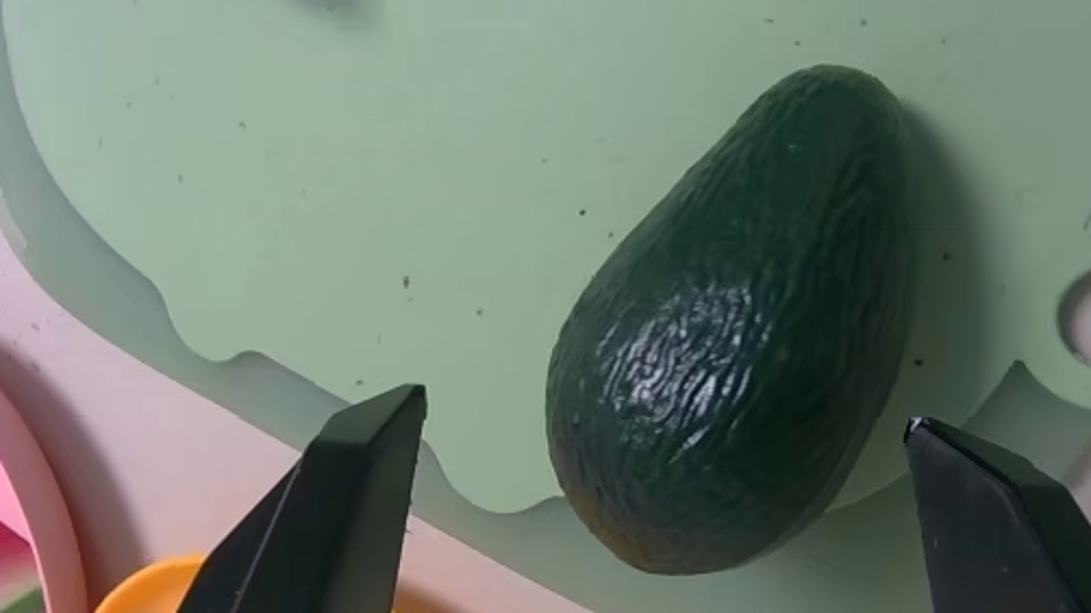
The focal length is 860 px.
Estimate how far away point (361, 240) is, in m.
0.220
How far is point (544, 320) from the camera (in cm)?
20.0
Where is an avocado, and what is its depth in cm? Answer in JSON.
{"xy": [744, 322], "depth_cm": 12.4}
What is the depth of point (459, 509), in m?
0.223
